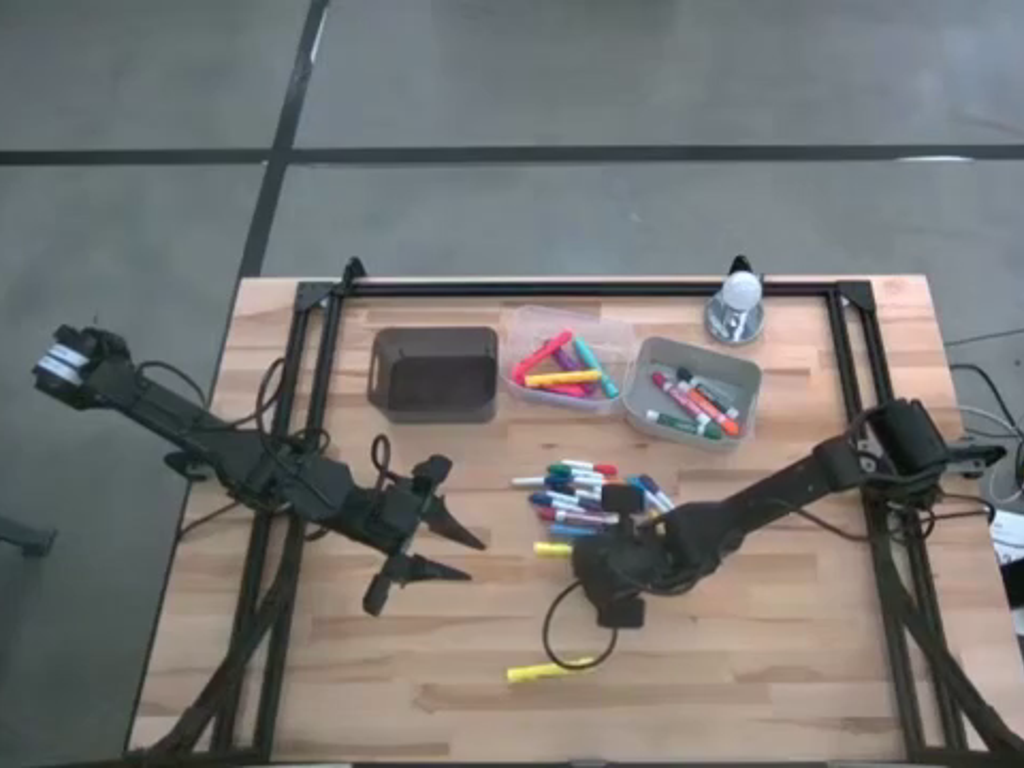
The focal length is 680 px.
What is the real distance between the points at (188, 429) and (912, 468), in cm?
74.5
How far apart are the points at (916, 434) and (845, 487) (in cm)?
9.2
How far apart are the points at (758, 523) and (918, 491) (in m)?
0.302
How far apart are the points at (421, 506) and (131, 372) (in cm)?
33.6
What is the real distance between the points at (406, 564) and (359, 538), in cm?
6.1
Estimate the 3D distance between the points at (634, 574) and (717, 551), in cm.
10.3
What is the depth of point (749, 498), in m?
0.723
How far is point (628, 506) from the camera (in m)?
0.920
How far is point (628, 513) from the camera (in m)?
0.918
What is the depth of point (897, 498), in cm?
88.9
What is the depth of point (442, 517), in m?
0.768
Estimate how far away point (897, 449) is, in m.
0.681
